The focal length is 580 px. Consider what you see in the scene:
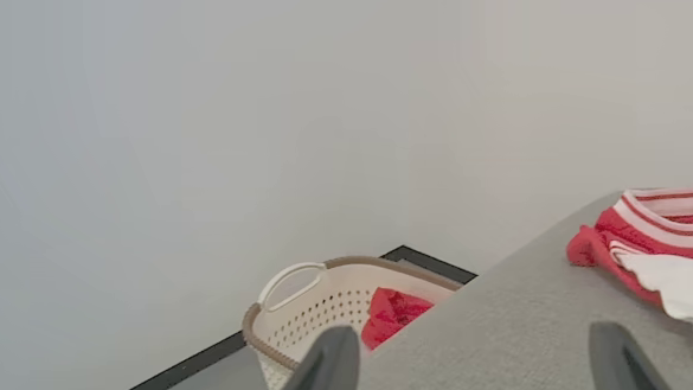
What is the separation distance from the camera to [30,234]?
792mm

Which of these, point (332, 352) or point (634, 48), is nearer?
point (332, 352)

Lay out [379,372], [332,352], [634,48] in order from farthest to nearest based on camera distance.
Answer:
[634,48] → [379,372] → [332,352]

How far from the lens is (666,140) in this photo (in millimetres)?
686

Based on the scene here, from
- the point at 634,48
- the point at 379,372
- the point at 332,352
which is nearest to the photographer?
the point at 332,352

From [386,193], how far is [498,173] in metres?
0.267

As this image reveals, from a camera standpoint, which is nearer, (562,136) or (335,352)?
(335,352)

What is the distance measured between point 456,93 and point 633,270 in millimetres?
611

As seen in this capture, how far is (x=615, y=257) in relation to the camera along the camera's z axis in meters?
0.369

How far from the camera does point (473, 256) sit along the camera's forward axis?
3.385ft

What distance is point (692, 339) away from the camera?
30.5 centimetres

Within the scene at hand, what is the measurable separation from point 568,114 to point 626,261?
47.0 centimetres

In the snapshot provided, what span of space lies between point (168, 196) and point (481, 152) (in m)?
0.459

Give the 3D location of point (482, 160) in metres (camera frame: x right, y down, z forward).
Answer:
(0.216, -0.057, 0.937)

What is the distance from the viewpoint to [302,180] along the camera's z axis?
1.011 meters

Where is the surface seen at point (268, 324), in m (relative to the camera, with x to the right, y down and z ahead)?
(-0.099, 0.166, 0.780)

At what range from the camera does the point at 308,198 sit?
102.6cm

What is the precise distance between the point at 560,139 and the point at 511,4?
0.196 m

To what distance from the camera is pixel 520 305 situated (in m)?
0.371

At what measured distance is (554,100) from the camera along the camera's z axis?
0.795m

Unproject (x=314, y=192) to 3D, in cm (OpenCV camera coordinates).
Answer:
(-5.2, -0.3, 103.0)

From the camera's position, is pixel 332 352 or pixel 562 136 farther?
pixel 562 136

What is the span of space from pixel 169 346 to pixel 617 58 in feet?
2.497
